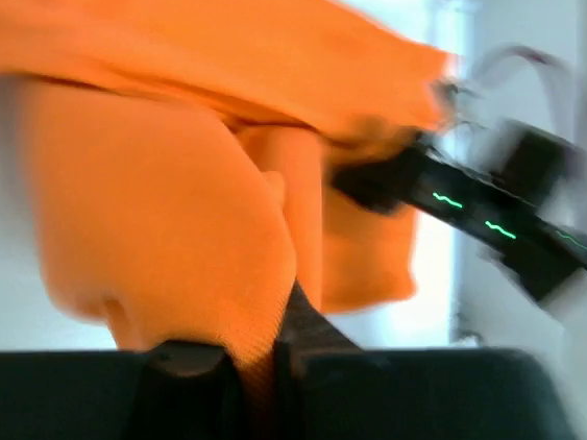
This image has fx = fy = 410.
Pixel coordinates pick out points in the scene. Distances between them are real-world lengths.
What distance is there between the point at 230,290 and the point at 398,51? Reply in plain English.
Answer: Roughly 0.483m in a straight line.
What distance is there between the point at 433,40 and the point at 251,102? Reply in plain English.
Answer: Roughly 0.364m in a straight line.
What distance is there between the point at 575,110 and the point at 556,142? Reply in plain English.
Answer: Roughly 0.351m in a straight line.
